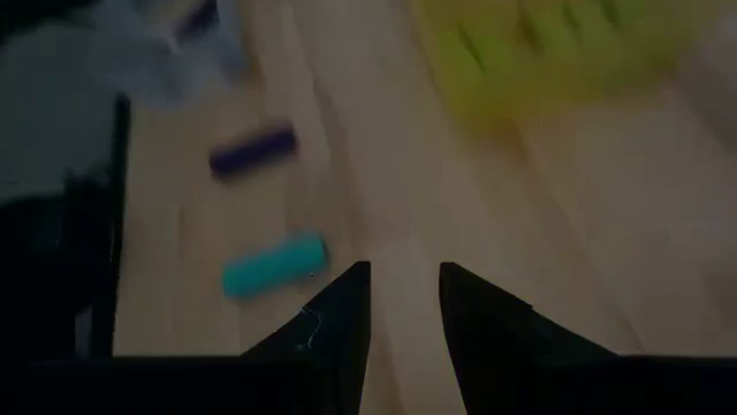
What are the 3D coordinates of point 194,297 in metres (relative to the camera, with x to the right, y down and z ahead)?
(-0.133, 0.066, 0.279)

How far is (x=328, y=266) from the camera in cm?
26.5

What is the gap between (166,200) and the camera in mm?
329

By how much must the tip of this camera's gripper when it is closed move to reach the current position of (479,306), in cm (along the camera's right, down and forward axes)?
(1.1, 0.1, -3.3)

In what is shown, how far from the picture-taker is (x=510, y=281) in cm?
23.2

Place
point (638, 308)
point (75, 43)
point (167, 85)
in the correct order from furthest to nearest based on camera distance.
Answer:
point (75, 43) > point (167, 85) > point (638, 308)

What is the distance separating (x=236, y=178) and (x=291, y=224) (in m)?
0.074

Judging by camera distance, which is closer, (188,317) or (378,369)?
(378,369)

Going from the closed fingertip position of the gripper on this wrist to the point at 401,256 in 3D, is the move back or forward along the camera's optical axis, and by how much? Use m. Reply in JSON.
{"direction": "forward", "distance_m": 0.147}

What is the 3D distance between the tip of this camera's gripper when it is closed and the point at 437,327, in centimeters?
13.6

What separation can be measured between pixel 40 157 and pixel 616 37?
1.823ft

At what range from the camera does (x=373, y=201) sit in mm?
281

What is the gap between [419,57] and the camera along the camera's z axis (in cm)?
33.6

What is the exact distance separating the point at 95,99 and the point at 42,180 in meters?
0.106

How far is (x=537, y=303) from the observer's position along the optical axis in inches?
8.80

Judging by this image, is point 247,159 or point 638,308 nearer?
point 638,308

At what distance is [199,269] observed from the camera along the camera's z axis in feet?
0.948

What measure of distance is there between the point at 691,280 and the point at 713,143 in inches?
3.84

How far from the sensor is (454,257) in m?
0.248

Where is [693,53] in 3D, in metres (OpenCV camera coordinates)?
(0.237, -0.115, 0.274)

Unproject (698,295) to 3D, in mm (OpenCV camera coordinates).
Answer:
(181, 48, 206)

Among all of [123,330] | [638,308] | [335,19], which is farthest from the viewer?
[335,19]

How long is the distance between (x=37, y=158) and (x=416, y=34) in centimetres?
41.7

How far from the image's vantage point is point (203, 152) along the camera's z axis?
34.4cm

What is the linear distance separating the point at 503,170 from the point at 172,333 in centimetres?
26.7

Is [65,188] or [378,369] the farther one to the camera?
[65,188]

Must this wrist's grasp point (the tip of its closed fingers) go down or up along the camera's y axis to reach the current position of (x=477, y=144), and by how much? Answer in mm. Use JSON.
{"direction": "up", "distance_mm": 67}
